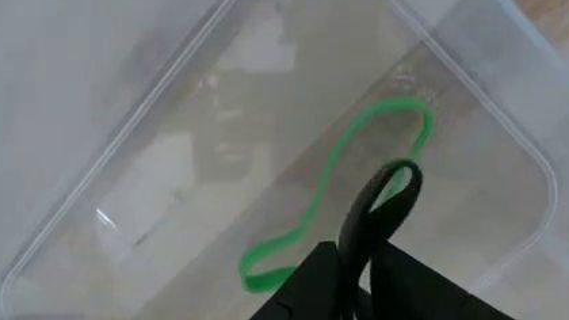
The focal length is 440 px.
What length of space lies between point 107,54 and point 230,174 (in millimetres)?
50

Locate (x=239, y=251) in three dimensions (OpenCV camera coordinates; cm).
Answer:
(-1.5, 3.1, 14.8)

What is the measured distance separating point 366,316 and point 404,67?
2.73 inches

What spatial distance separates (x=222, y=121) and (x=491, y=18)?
0.266ft

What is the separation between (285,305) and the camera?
71mm

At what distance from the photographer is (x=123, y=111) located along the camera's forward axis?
0.448 ft

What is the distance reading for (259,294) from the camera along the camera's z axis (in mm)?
153

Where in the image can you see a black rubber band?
(377, 206)

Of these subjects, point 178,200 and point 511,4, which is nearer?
point 511,4

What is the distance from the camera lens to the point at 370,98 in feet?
0.42

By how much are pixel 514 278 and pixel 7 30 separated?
0.17m

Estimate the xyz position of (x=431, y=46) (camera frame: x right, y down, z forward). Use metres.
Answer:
(0.041, -0.031, 0.121)

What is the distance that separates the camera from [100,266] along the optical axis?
156 mm

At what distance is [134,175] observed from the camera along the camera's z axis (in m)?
0.14

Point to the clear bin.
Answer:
(76, 133)

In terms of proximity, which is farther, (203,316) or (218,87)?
(203,316)

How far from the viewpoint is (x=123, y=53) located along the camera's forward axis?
0.13 m

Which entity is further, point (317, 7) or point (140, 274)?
point (140, 274)

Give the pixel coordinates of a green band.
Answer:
[339,187]

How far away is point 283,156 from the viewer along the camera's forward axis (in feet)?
0.45
